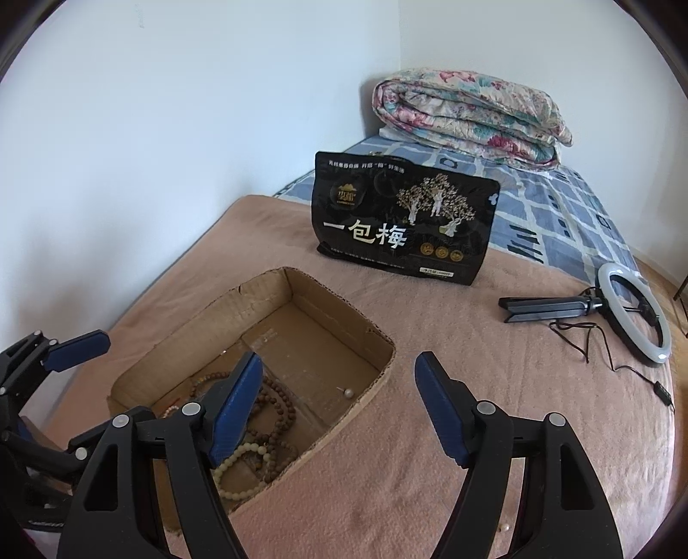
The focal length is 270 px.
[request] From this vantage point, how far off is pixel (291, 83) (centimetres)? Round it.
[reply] 50
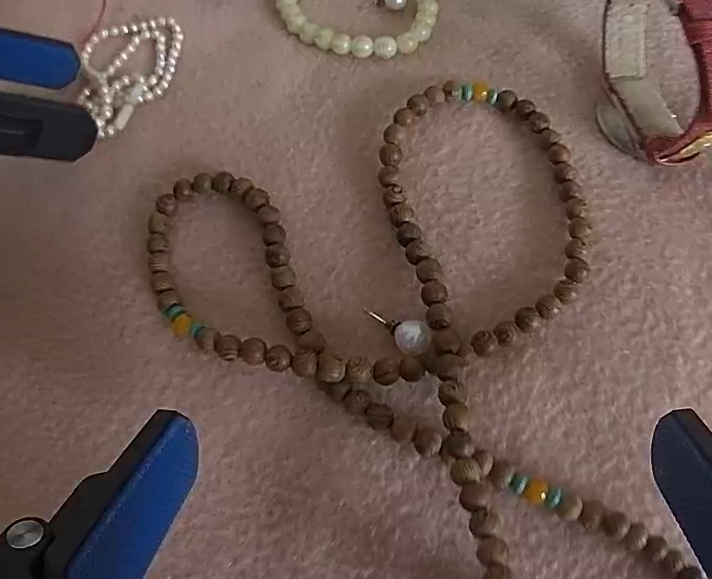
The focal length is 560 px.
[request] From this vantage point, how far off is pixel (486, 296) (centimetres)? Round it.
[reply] 14
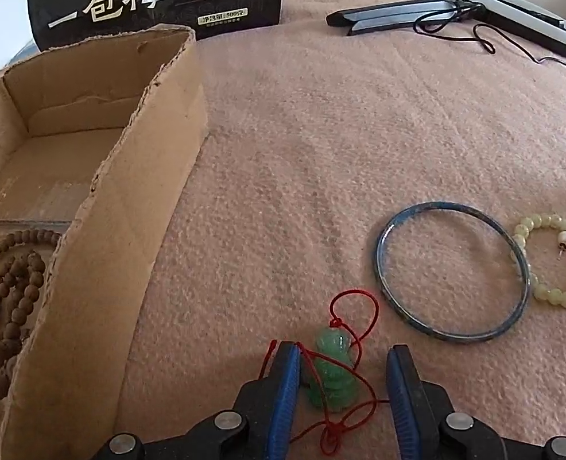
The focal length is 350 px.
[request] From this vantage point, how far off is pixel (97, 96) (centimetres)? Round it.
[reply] 19
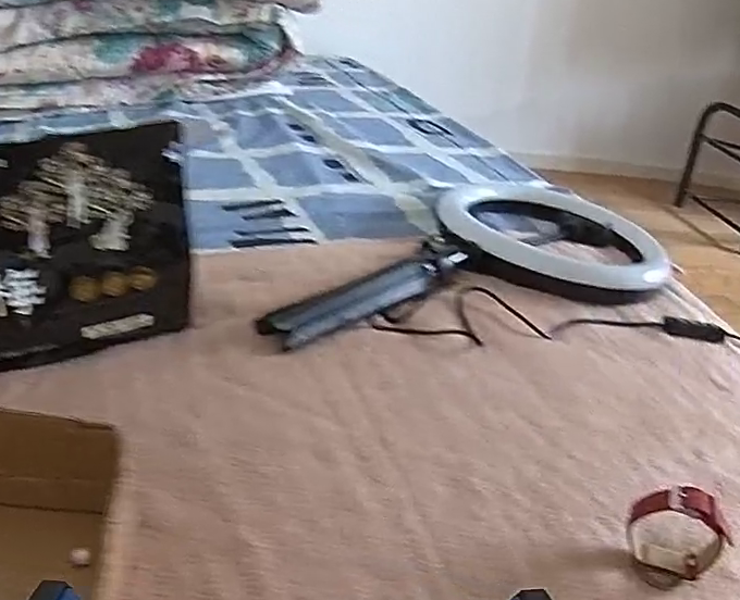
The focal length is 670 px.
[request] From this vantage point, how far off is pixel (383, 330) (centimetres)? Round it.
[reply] 50
